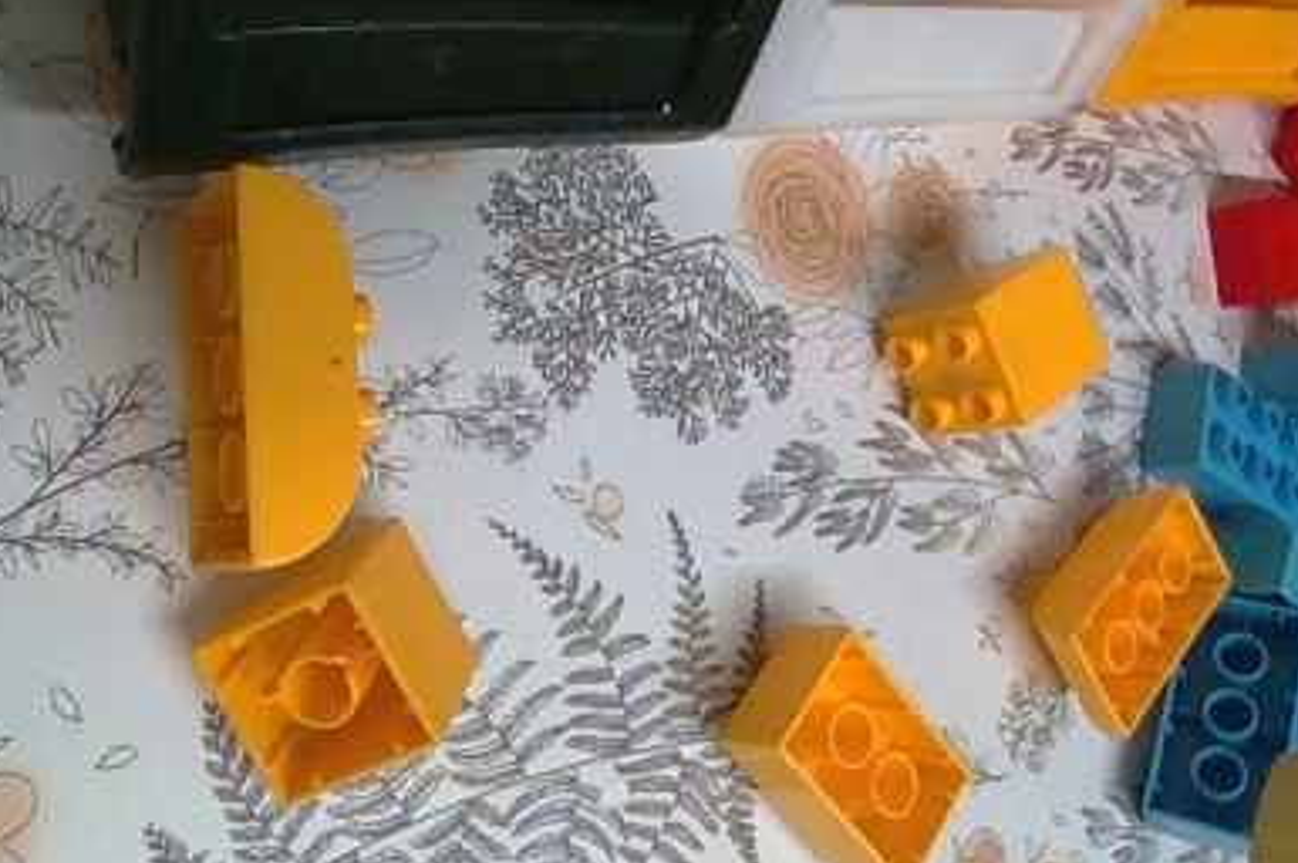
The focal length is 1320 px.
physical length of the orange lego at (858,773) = 53 mm
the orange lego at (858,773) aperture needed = 37 mm
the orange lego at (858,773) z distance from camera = 273 mm
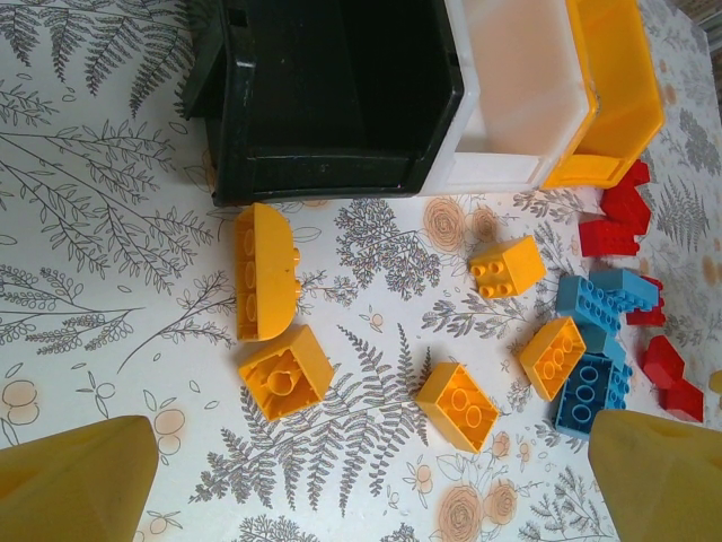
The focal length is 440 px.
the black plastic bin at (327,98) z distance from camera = 268 mm
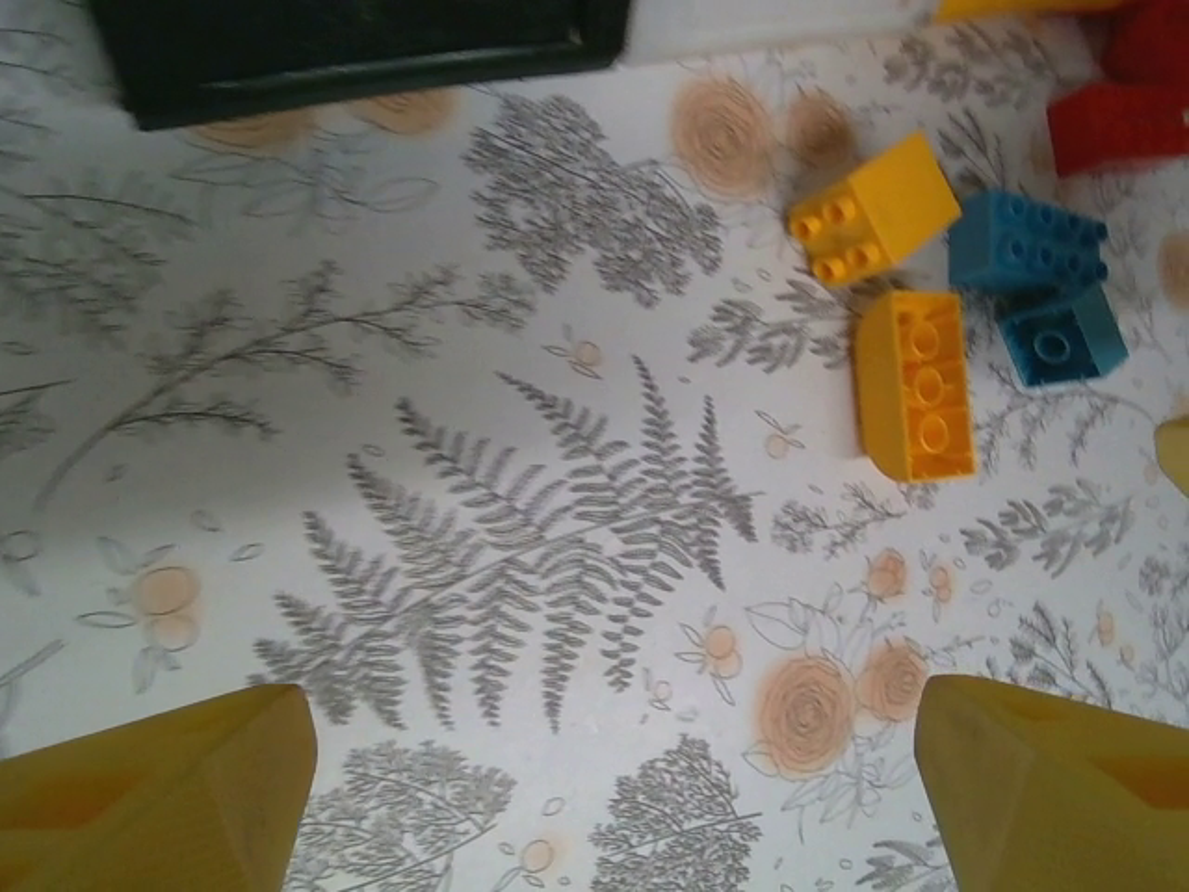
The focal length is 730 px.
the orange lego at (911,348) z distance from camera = 243 mm
